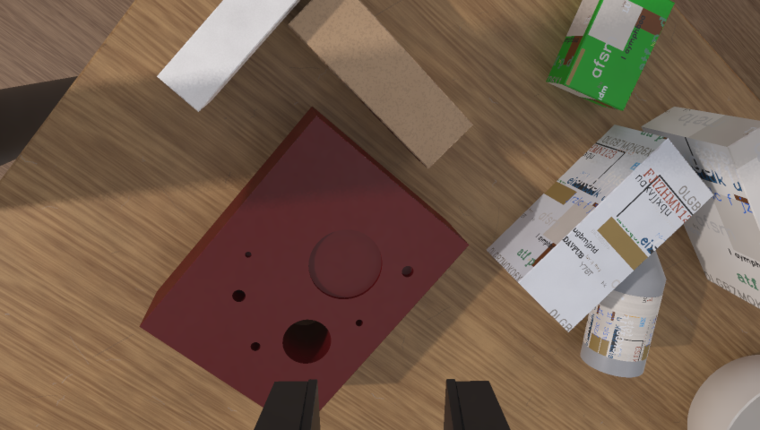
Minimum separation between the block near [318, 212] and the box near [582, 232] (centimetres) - 4.5 cm
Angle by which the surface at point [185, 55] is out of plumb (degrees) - 90°
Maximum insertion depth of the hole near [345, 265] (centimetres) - 0.3 cm
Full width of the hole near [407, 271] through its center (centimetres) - 0.9 cm
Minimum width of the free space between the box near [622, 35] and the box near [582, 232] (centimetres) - 2.0 cm
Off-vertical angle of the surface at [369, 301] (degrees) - 90°
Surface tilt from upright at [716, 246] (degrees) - 0°
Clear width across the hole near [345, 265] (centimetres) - 5.4 cm
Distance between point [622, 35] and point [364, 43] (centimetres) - 19.9 cm
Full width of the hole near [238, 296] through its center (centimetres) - 0.9 cm
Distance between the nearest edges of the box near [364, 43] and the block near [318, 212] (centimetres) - 2.2 cm
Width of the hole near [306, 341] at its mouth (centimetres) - 3.6 cm
